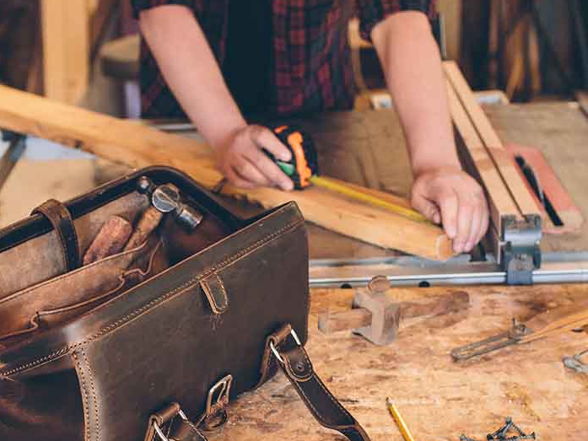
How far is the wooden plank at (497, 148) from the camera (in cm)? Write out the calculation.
Edges: (444, 62), (533, 213)
Physical size ~ 32.4 cm
Apparent size = sqrt((533 - 444)**2 + (213 - 62)**2) = 175 px
Focal length ~ 950 px
Depth = focal length * physical size / apparent size = 950 * 32.4 / 175 = 175.9 cm
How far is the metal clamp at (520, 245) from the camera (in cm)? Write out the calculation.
Edges: (520, 217), (520, 285)
Physical size ~ 10.5 cm
Apparent size = 285 - 217 = 68 px
Depth = focal length * physical size / apparent size = 950 * 10.5 / 68 = 146.7 cm
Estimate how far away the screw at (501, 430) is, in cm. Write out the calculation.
Edges: (487, 439), (511, 418)
Physical size ~ 3.8 cm
Apparent size = sqrt((511 - 487)**2 + (439 - 418)**2) = 32 px
Depth = focal length * physical size / apparent size = 950 * 3.8 / 32 = 112.8 cm
